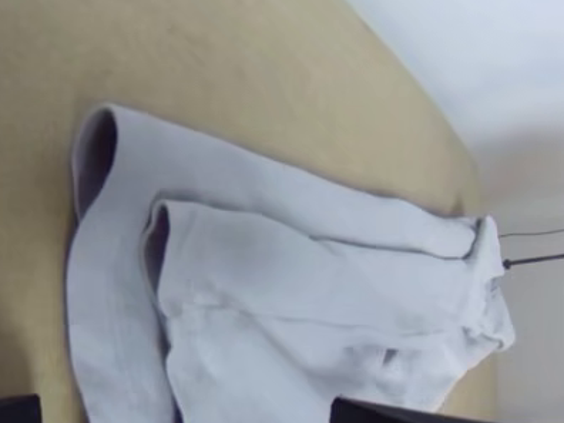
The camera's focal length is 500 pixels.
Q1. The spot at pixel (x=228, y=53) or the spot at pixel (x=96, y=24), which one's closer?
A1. When the spot at pixel (x=96, y=24) and the spot at pixel (x=228, y=53) are compared by distance to the camera, the closer is the spot at pixel (x=96, y=24).

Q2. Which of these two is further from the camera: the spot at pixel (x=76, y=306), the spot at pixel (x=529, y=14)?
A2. Of the pair the spot at pixel (x=76, y=306) and the spot at pixel (x=529, y=14), the one farther out is the spot at pixel (x=529, y=14).

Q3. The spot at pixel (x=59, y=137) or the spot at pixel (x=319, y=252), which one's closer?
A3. In the comparison between the spot at pixel (x=319, y=252) and the spot at pixel (x=59, y=137), the closer to the camera is the spot at pixel (x=59, y=137).

